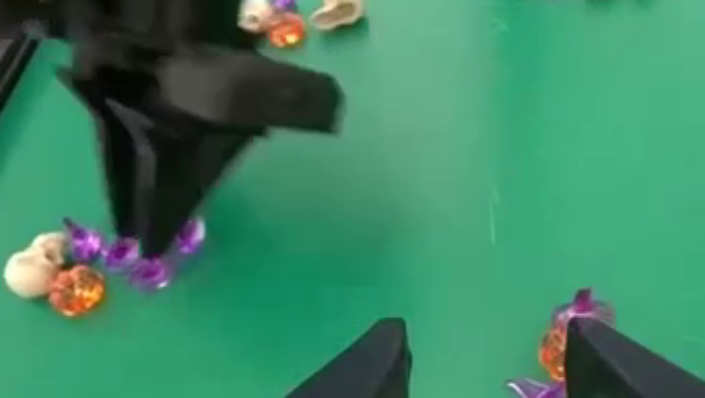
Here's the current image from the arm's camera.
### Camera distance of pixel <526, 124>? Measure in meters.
Roughly 0.334m

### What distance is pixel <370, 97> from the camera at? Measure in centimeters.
Roughly 37.5cm

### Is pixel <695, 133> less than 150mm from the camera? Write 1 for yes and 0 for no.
0

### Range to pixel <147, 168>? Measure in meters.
Roughly 0.290m

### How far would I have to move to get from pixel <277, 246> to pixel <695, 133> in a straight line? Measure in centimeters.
Roughly 20.6cm

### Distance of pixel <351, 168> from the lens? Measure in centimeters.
Roughly 34.1cm

